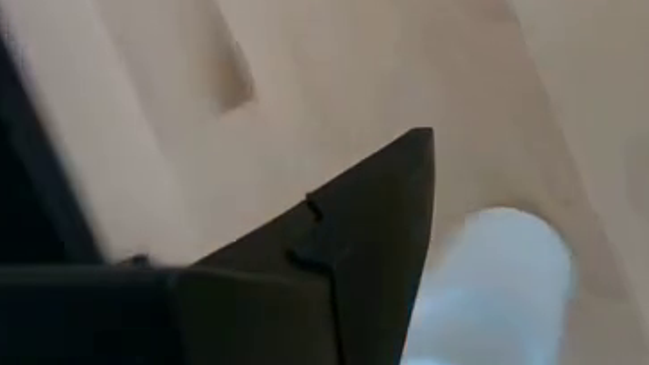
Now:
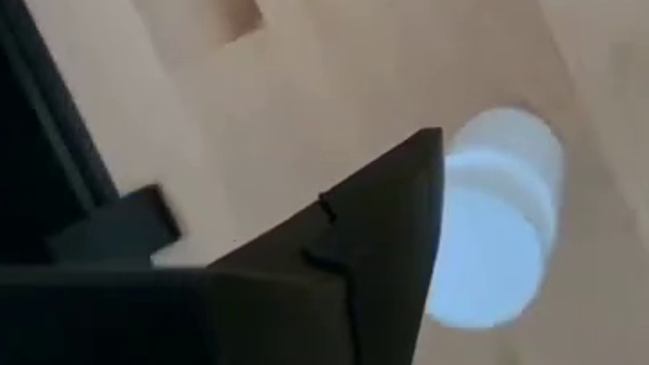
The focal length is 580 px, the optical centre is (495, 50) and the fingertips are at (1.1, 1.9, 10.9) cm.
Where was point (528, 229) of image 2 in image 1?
out of view
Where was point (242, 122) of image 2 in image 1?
[234, 197]
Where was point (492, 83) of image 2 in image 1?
[491, 176]
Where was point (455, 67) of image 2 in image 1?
[451, 156]
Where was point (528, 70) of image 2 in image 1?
[531, 165]
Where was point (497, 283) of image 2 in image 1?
out of view
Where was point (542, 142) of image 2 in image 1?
[547, 248]
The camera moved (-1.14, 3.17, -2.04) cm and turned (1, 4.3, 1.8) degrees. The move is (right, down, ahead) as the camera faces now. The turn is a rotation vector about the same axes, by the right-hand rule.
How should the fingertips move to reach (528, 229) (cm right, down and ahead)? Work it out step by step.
Same point in image 1: out of view, so can't triangulate
Depth ≈ 14.0 cm
Right of the camera = (x − centre x) × depth ÷ focal length = (528 − 495) × 14.0 ÷ 580 = 0.8 cm
Down from the camera = (y − centre y) × depth ÷ focal length = (229 − 50) × 14.0 ÷ 580 = 4.3 cm
Offset = (right, down, depth) − fingertips = (0.8, 4.3, 14.0) − (1.1, 1.9, 10.9) = (-0.3, 2.4, 3.1) cm
Would closing now pinch that exact spot? no
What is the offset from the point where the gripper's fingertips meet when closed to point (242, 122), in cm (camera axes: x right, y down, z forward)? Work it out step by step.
Same point in image 1: (234, 197)
Lens distortion: small
Without the rotation = (234, 197) rotated by (-1, -4.3, -1.8) degrees = (183, 223)
Disparity in y = 223 − 122 = 101 px
Pixels from centre = 223 − 50 = 173 px
Depth = (focal length × move down − pixels from centre × move ahead) ÷ disparity = (580 × 3.17 − 173 × (-2.04)) ÷ 101 = (1838.6 − (-352.92)) ÷ 101 = 2191.52 ÷ 101 = 21.7 cm
Right of the camera = (x − centre x) × depth ÷ focal length = (242 − 495) × 21.7 ÷ 580 = -9.5 cm
Down from the camera = (y − centre y) × depth ÷ focal length = (122 − 50) × 21.7 ÷ 580 = 2.7 cm
Offset = (right, down, depth) − fingertips = (-9.5, 2.7, 21.7) − (1.1, 1.9, 10.9) = (-10.6, 0.8, 10.8) cm
Would closing now pinch that exact spot? no
